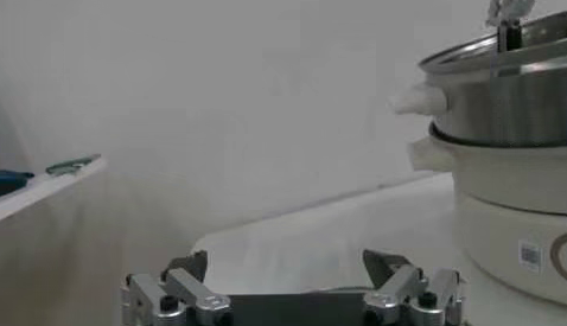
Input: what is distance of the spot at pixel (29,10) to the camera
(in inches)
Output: 28.1 inches
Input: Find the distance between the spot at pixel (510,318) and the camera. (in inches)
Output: 13.2 inches
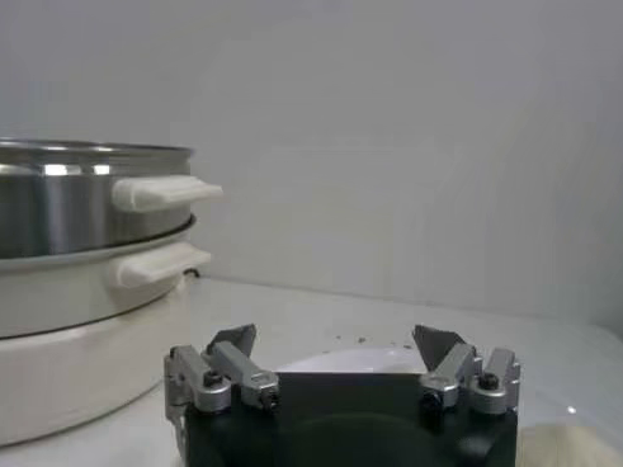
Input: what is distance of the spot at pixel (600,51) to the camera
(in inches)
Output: 20.0 inches
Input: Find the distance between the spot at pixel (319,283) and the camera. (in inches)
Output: 26.1 inches
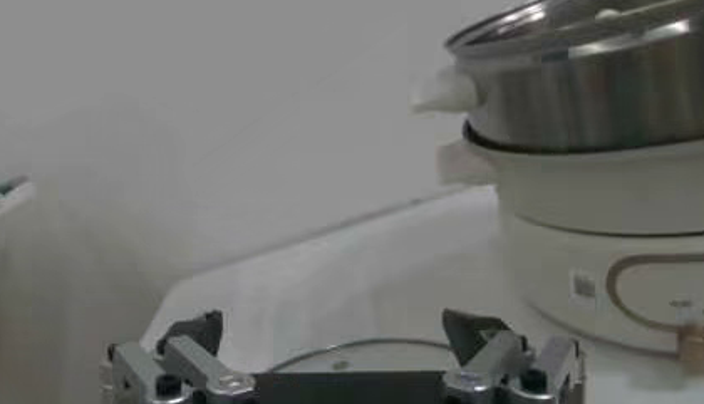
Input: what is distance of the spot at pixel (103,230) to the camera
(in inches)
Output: 30.5 inches
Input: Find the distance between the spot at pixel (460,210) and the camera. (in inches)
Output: 27.7 inches
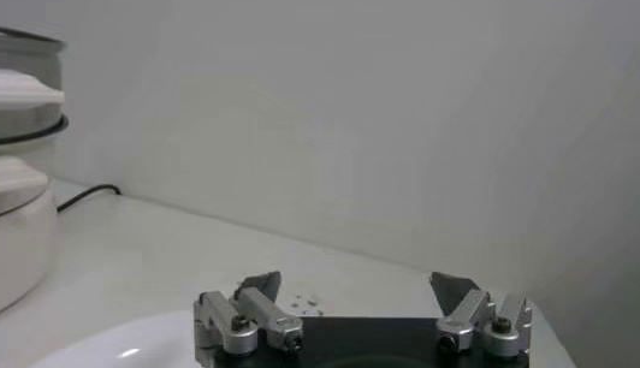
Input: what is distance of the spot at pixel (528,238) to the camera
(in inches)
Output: 19.5 inches
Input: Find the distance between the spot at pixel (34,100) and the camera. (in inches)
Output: 10.7 inches
